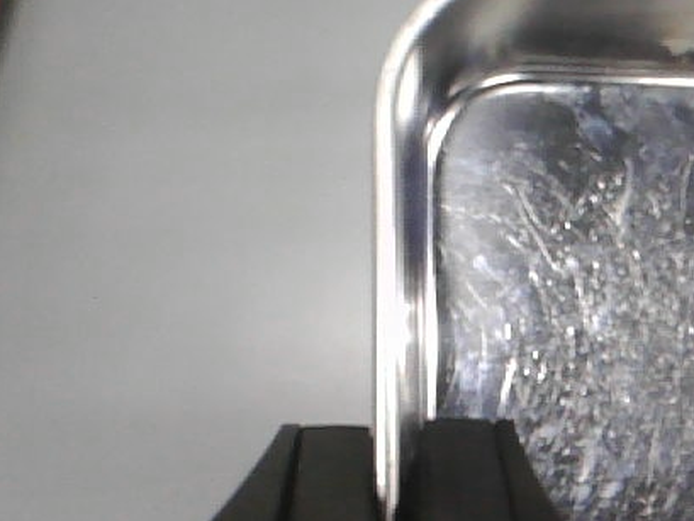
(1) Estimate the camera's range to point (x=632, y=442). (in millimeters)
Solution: approximately 143 mm
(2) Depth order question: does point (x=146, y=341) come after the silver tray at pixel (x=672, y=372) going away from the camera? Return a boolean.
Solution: true
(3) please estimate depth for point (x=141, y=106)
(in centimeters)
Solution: approximately 155.4 cm
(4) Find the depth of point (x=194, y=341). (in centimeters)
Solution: approximately 132.6 cm
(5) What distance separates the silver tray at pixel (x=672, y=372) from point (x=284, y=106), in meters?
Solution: approximately 1.479 m
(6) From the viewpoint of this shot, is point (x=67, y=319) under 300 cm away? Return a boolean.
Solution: true
